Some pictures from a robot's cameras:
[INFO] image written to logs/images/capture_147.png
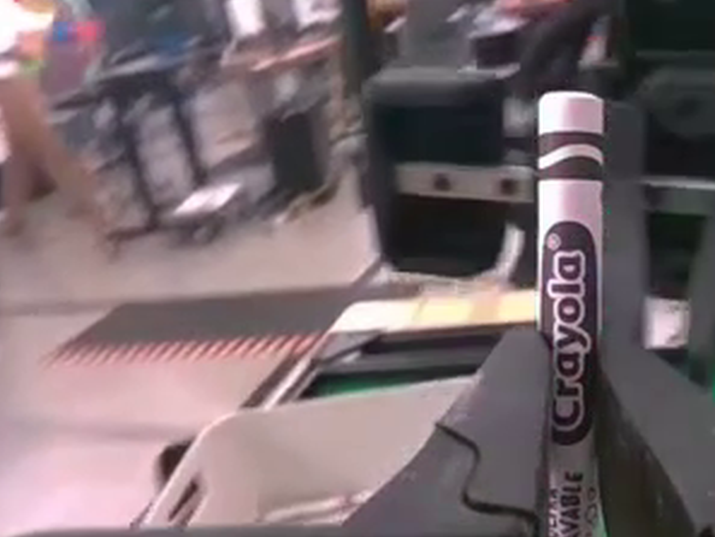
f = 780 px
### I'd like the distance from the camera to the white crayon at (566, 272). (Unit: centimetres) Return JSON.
{"result_cm": 10.1}

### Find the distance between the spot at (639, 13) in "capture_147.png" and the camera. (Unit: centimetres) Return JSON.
{"result_cm": 20.5}

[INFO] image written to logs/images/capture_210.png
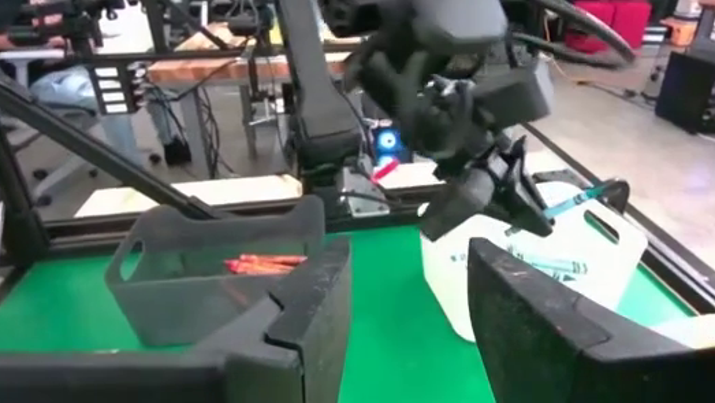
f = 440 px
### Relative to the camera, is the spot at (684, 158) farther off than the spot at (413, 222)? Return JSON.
{"result": true}

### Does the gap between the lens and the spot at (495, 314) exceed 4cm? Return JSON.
{"result": true}

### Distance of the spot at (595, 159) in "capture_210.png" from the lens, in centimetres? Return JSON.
{"result_cm": 256.3}

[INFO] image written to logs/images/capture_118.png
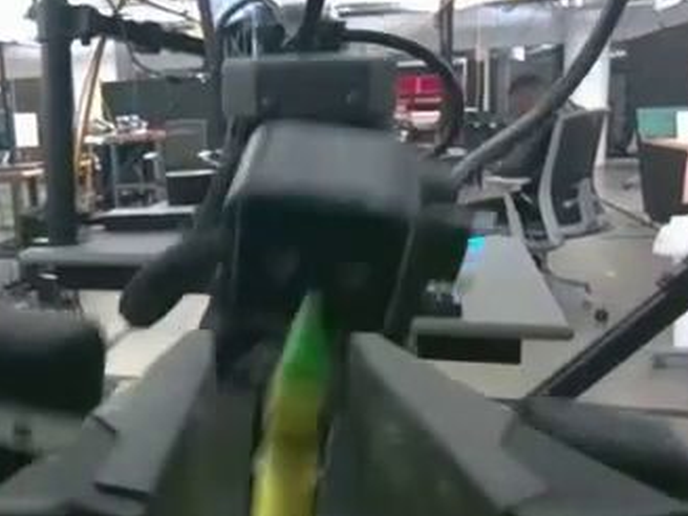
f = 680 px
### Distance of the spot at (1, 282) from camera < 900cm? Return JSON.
{"result": true}

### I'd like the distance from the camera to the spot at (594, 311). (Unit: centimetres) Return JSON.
{"result_cm": 324.7}

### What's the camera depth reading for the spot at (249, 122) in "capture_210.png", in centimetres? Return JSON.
{"result_cm": 274.2}

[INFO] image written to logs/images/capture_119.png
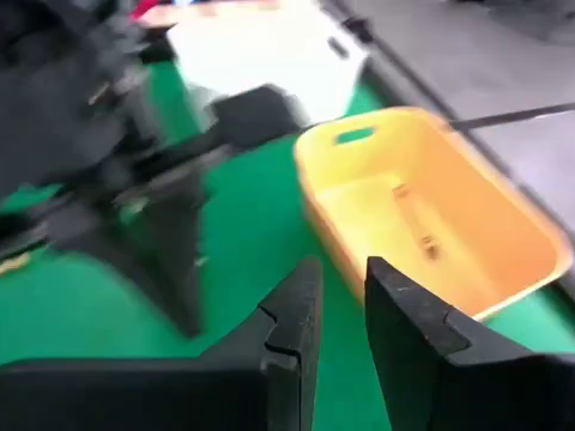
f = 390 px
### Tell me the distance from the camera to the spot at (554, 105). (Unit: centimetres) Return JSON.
{"result_cm": 213.4}

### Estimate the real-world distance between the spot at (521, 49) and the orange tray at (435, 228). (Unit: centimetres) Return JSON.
{"result_cm": 286.8}

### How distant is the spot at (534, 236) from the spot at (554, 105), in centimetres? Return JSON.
{"result_cm": 236.8}

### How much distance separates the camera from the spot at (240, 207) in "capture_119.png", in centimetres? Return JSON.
{"result_cm": 38.5}

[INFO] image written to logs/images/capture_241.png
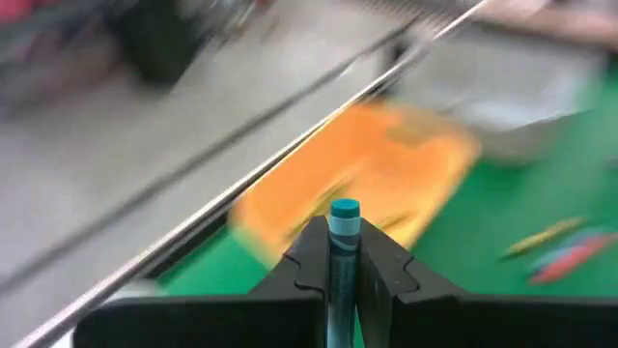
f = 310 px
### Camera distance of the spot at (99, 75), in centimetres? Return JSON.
{"result_cm": 245.9}

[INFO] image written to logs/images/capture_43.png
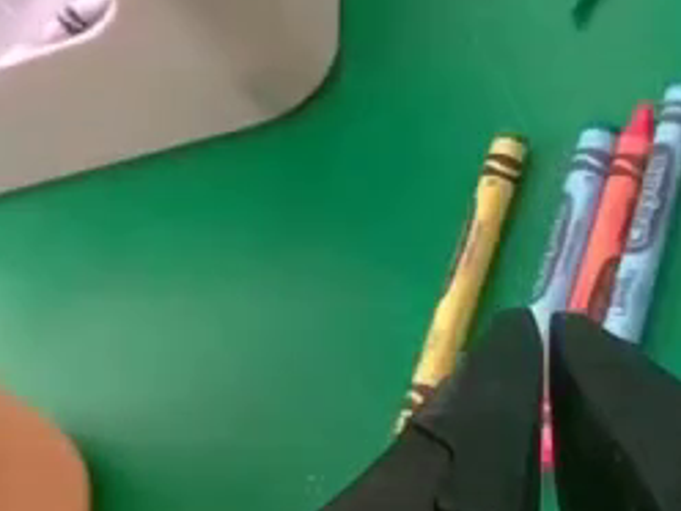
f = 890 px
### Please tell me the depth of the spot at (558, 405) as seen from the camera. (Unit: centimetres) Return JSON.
{"result_cm": 9.0}

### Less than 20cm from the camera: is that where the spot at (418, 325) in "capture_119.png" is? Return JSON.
{"result": true}

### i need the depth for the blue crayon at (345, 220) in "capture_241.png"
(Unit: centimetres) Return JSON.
{"result_cm": 8.4}

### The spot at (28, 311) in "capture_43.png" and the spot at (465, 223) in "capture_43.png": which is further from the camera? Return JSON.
{"result": "spot at (28, 311) in \"capture_43.png\""}

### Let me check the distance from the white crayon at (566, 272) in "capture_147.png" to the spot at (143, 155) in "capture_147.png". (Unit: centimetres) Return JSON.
{"result_cm": 474.2}

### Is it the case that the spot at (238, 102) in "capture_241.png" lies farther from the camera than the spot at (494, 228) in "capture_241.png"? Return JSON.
{"result": true}

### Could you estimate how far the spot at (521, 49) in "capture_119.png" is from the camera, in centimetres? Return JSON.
{"result_cm": 256.1}

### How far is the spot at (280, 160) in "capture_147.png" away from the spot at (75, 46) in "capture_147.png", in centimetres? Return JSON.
{"result_cm": 129.8}

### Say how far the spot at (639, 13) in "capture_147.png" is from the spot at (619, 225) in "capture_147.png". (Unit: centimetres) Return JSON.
{"result_cm": 7.3}

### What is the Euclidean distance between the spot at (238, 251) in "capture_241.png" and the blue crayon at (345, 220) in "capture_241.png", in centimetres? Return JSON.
{"result_cm": 28.3}

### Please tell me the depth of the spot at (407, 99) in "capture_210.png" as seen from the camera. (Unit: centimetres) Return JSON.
{"result_cm": 33.3}

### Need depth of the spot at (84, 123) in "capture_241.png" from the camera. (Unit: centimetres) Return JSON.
{"result_cm": 207.5}

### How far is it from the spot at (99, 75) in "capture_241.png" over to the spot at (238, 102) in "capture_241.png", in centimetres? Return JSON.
{"result_cm": 133.7}

